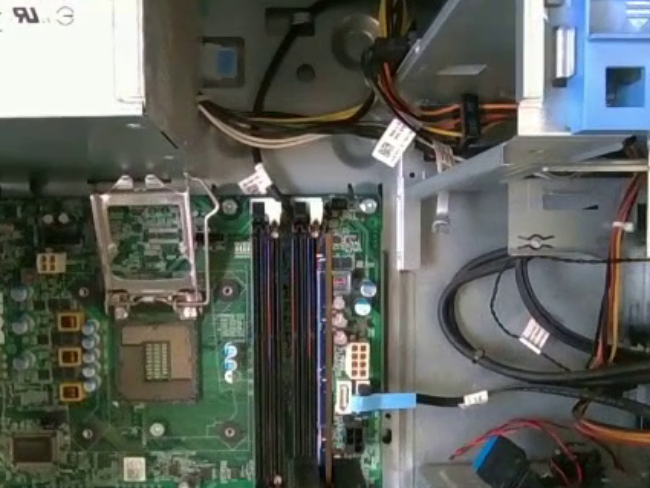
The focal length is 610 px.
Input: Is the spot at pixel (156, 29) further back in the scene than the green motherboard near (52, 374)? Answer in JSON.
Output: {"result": false}
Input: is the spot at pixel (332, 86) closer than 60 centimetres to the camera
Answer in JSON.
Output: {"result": true}
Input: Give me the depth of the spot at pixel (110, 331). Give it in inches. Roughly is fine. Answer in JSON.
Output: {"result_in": 12}
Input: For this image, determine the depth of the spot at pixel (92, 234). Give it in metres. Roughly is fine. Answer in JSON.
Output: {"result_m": 0.30}
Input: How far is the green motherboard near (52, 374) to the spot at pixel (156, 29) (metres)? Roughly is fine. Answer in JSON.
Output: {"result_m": 0.20}
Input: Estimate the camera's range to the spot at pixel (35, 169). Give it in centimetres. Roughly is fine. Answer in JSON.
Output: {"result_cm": 27}
